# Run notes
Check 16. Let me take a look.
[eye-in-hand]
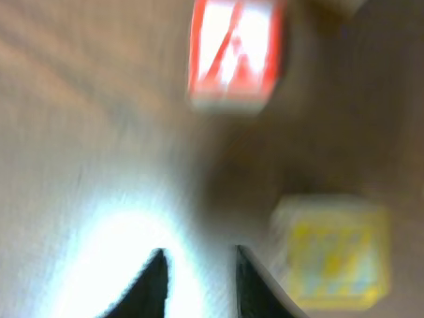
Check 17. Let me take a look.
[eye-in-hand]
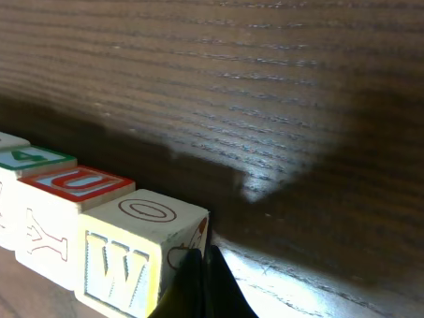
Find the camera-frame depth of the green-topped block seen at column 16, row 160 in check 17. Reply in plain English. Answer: Maybe 0.111 m.
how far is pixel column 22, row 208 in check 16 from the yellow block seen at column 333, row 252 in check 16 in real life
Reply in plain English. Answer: It's about 0.136 m.
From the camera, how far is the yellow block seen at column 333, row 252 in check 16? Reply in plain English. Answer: Close to 0.105 m.
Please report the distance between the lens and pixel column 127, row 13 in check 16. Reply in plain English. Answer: Estimated at 0.133 m.
